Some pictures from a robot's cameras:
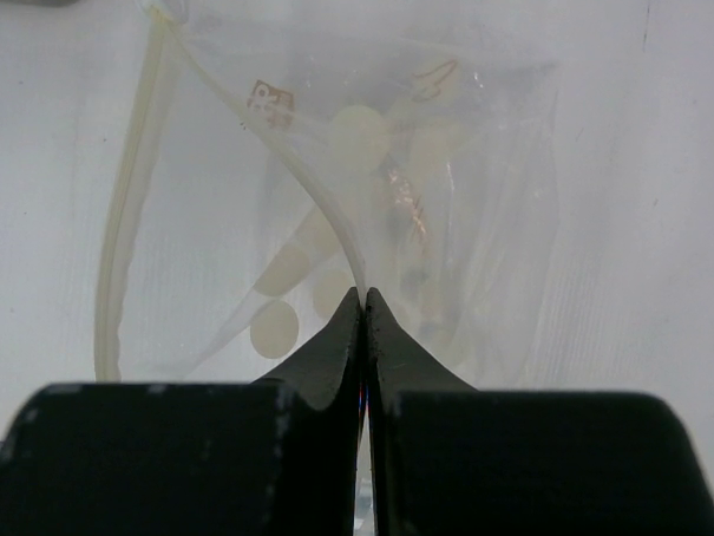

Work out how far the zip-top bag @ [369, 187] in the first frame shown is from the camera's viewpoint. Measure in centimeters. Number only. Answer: 35.9
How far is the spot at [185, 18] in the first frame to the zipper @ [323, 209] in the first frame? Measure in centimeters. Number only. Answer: 18.4
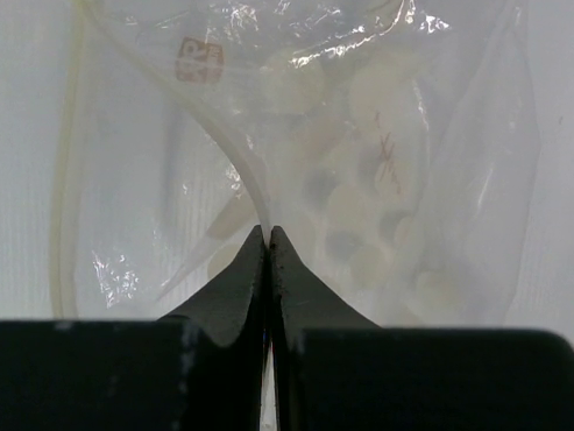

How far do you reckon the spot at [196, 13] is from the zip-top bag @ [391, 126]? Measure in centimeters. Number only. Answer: 17.1
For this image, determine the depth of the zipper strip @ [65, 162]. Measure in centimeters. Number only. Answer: 32.4
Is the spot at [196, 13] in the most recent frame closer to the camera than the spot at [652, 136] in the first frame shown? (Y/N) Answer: Y
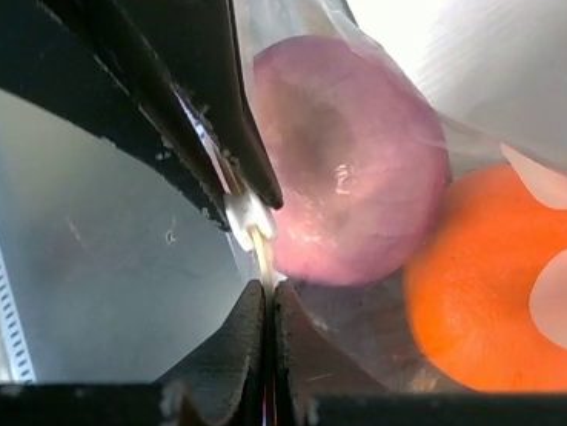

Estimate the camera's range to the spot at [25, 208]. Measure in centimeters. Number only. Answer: 61.8
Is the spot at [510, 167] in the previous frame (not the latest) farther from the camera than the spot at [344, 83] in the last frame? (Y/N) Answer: Y
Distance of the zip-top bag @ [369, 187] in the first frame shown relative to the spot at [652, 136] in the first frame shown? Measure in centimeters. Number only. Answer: 25.4
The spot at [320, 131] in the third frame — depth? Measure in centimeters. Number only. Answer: 17.5
